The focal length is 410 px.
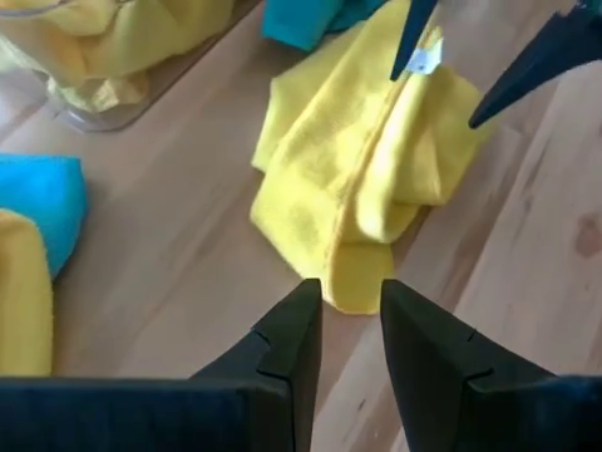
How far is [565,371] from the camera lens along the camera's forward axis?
0.244m

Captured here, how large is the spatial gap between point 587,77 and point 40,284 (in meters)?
0.433

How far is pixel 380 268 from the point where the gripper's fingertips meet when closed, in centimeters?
15.1

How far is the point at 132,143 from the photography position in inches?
11.12

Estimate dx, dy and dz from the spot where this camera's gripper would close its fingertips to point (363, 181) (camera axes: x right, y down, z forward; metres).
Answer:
(0.023, -0.047, 0.136)

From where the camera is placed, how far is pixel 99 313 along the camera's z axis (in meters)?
0.239

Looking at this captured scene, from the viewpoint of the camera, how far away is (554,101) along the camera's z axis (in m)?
0.326

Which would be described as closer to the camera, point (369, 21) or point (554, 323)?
point (554, 323)

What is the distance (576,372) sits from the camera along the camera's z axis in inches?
9.62

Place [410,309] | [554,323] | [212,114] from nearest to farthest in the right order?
1. [410,309]
2. [554,323]
3. [212,114]

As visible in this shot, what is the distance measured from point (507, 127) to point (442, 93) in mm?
69

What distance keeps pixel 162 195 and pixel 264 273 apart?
0.085 m

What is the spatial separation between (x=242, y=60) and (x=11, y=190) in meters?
0.179

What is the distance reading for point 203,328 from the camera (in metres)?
0.240

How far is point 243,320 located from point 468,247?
15.6cm

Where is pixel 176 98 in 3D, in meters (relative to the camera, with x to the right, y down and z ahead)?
(-0.090, -0.092, 0.299)

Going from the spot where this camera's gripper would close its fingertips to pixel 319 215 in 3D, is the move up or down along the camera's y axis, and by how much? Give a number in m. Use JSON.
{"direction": "up", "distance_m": 0.026}

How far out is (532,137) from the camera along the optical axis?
1.017ft

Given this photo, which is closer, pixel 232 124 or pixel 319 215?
pixel 319 215

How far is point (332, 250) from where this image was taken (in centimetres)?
23.0

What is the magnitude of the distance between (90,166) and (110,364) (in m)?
0.129

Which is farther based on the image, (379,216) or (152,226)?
(152,226)

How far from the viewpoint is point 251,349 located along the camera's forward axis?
67 millimetres

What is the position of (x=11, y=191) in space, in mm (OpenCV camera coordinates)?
(-162, -19, 233)

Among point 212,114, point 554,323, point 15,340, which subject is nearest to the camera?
point 15,340

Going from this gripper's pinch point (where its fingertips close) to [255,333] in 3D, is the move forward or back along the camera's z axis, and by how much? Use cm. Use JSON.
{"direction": "back", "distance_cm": 3.5}

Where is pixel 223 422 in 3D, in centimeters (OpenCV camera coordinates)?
(-0.7, 1.7, 3.6)
